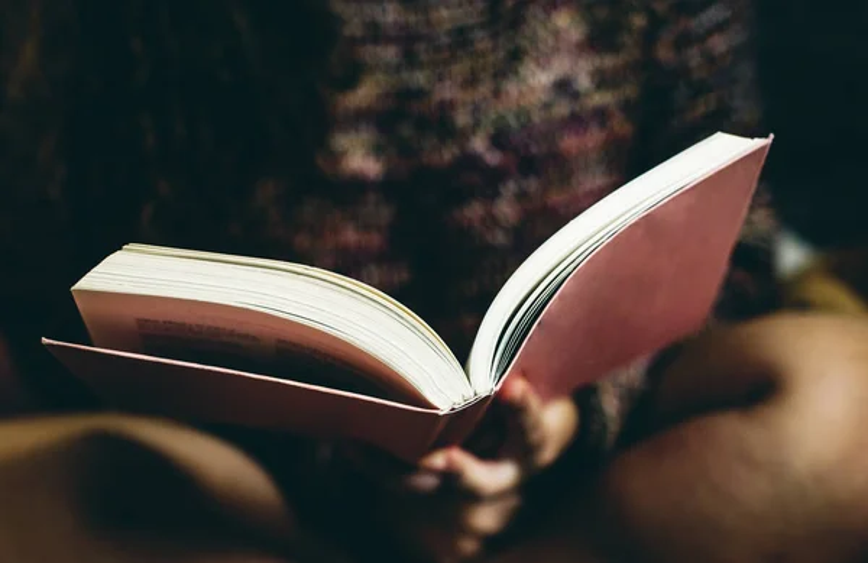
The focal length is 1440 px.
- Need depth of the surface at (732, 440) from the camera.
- 56.6 cm
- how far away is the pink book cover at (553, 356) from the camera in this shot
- 53.0 cm
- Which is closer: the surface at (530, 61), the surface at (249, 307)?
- the surface at (249, 307)
